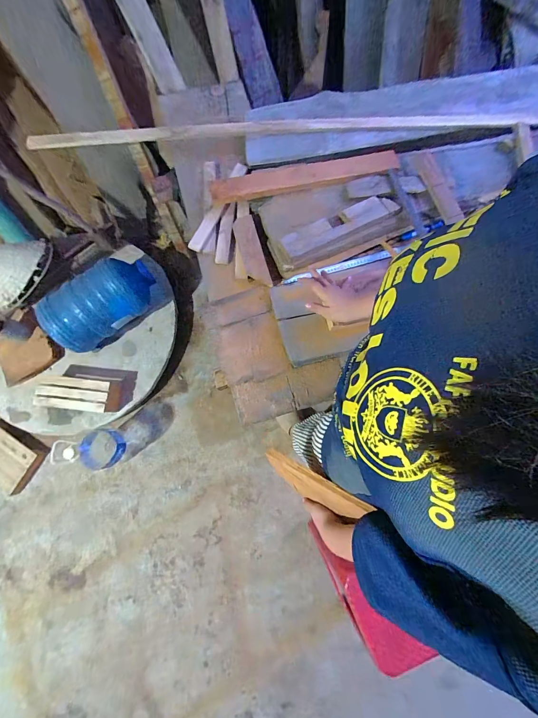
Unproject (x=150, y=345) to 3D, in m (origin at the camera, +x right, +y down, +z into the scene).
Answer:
(-0.553, -0.063, 1.424)

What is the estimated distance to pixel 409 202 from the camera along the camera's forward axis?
0.854 metres

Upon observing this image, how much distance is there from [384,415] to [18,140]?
5.837 feet

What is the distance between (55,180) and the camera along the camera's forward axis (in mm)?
1340

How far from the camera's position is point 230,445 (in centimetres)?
143.3

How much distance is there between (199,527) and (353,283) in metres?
1.264

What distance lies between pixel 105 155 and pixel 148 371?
3.143 ft

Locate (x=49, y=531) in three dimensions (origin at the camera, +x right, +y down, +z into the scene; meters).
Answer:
(-0.979, 0.771, 1.356)

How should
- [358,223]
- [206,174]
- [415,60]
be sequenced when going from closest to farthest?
[358,223] → [206,174] → [415,60]

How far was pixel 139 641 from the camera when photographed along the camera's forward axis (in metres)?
1.260

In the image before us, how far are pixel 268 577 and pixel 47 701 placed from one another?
1005 mm

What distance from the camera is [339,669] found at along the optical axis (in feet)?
4.256

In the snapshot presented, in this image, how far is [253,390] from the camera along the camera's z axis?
0.779 metres

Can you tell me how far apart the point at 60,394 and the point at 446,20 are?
2.435 meters

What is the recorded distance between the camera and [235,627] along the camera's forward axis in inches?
49.71

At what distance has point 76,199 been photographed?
4.712 feet

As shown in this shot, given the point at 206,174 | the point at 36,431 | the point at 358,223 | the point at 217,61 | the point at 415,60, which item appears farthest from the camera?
the point at 415,60

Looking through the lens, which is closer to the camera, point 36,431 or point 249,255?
point 249,255

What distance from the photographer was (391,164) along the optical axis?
89.3 centimetres

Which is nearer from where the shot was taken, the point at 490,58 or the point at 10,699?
the point at 10,699

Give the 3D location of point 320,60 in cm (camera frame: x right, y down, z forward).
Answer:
(25.6, -148.3, 151.2)

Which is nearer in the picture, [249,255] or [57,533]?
[249,255]

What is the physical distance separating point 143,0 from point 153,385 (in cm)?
131.1
